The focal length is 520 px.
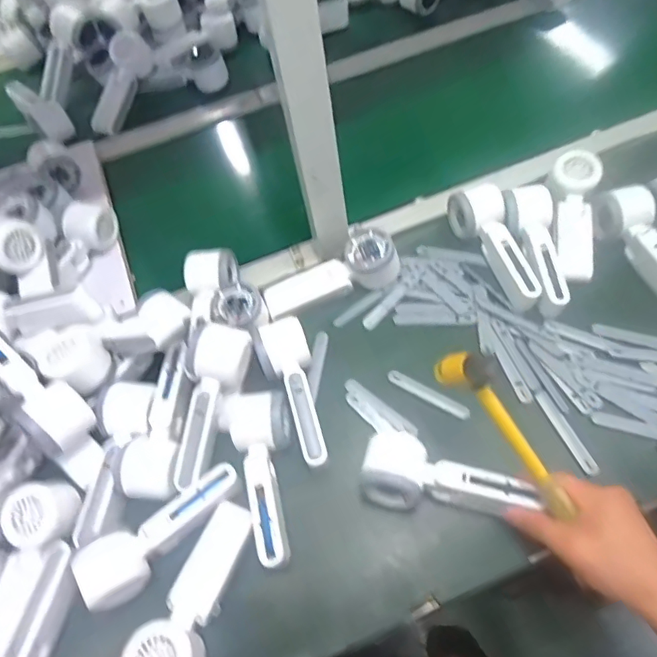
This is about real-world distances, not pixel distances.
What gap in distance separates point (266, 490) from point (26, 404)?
246 mm

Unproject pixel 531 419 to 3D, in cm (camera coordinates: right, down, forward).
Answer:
(21.2, 9.5, 54.1)

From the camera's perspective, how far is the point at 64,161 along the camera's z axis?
2.386 ft

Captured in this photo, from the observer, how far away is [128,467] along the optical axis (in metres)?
0.515

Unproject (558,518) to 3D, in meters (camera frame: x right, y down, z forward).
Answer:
(0.194, 0.161, 0.436)

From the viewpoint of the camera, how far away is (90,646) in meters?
0.529

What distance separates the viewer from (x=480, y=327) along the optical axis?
0.591 meters

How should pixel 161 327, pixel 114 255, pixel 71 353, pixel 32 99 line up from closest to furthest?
1. pixel 71 353
2. pixel 161 327
3. pixel 114 255
4. pixel 32 99

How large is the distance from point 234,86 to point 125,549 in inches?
28.75

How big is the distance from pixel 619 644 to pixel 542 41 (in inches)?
50.13

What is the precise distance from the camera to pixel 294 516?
0.497 meters

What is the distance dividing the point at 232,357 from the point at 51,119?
0.554 meters

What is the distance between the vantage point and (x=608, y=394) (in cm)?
54.2

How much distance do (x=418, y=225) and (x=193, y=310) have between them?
0.306 meters

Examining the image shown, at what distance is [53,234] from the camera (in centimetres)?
64.7

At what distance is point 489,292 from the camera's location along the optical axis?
61.3cm

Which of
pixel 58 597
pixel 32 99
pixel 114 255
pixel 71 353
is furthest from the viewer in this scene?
pixel 32 99

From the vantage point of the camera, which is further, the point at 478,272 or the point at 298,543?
the point at 478,272

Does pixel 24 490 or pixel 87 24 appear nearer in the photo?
pixel 24 490

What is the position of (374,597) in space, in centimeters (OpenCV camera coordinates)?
(4.1, 24.1, 46.4)

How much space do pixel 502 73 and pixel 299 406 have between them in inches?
43.59

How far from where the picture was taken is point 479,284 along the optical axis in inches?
24.42
